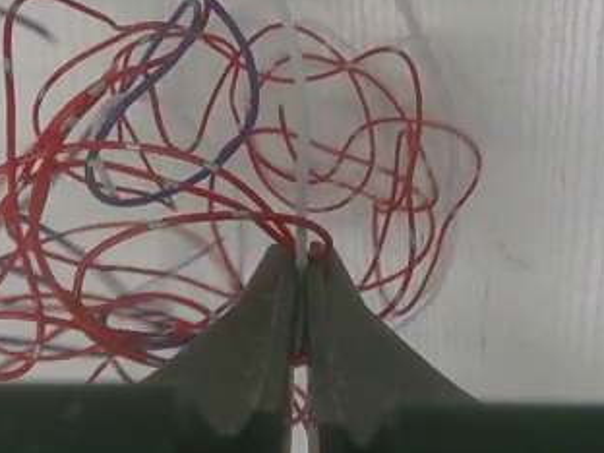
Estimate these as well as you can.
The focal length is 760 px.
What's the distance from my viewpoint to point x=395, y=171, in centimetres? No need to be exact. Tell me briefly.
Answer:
The depth of point x=395, y=171 is 24 cm.
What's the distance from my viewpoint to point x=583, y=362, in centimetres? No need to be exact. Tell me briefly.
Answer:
Point x=583, y=362 lies at roughly 25 cm from the camera.
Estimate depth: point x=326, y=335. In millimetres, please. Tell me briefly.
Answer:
Point x=326, y=335 is at a depth of 96 mm.
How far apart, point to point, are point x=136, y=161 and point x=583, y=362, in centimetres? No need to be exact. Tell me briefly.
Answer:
The distance separating point x=136, y=161 and point x=583, y=362 is roughly 16 cm.
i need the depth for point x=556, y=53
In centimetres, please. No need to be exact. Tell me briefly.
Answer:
The distance between the lens and point x=556, y=53 is 22 cm.
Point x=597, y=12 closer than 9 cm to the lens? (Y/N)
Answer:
N
